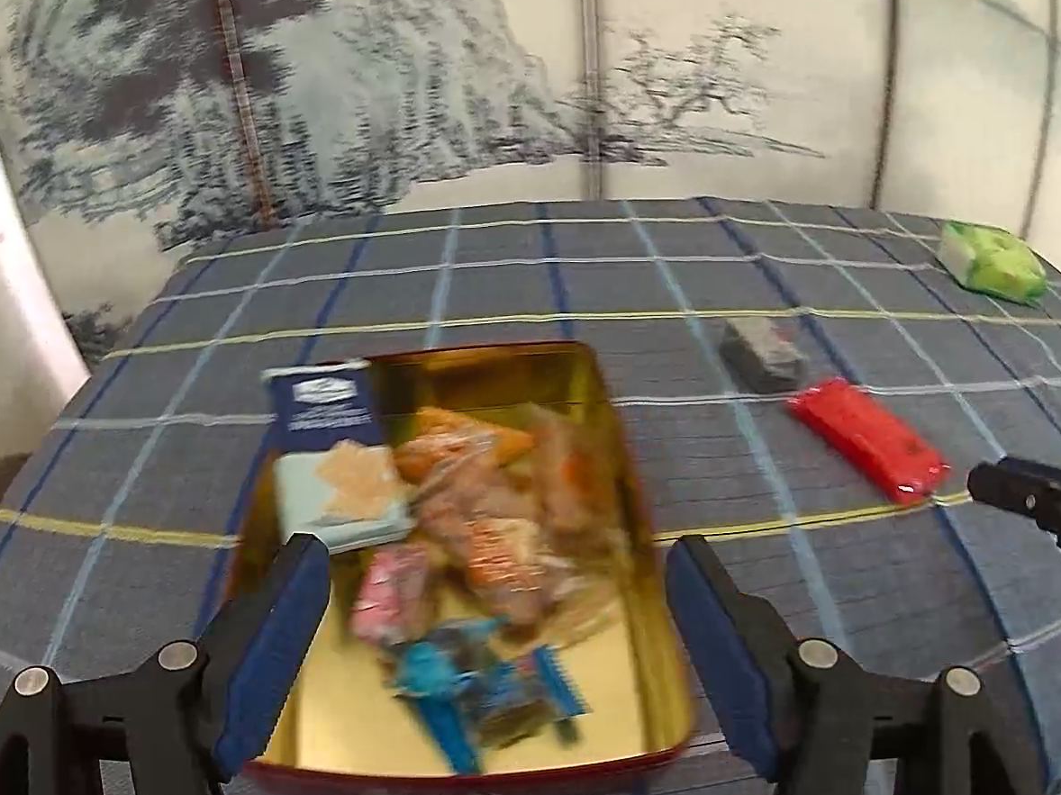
Should a centred tool travel towards or away from the right side of the frame to grab the blue biscuit pack near (340, 491)?
Away from.
If a strip of tape covers one side edge of the picture far enough to hide the red snack packet near (880, 446) but not the blue biscuit pack near (340, 491), which edge is it on: right or left?
Right.
Measured horizontally, which side edge of the photo is a shorter distance from the red snack packet near (880, 446): left or right?
Right.
